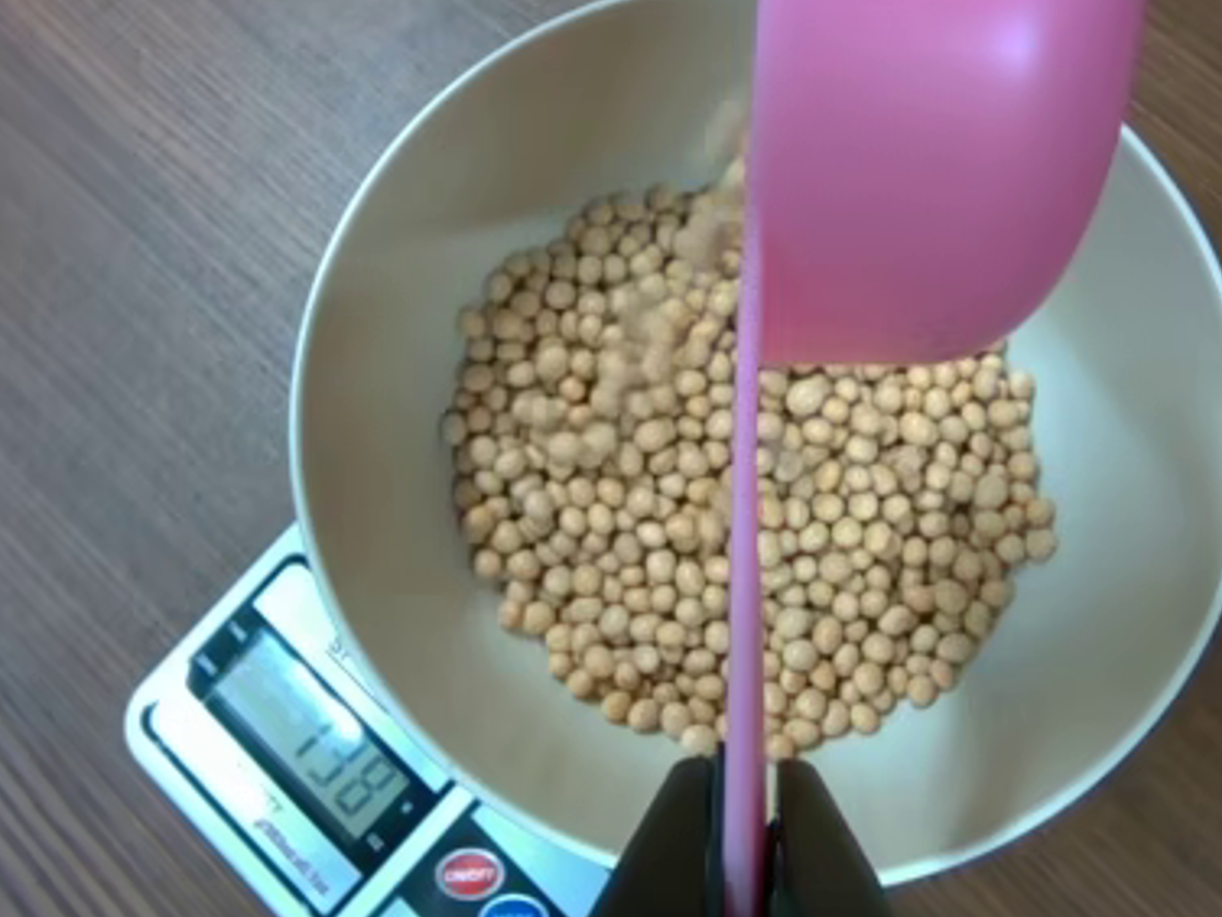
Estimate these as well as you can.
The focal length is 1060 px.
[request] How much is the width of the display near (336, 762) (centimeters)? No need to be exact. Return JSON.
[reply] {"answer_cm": 2}
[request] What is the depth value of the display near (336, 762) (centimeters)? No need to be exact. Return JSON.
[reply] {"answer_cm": 24}
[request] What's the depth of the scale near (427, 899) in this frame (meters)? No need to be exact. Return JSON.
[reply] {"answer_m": 0.24}
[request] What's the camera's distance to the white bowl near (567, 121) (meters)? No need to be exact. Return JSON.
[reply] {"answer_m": 0.22}
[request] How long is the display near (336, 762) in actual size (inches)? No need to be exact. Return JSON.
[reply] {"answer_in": 2}
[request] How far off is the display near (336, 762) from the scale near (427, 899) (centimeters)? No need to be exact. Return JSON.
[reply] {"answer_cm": 4}
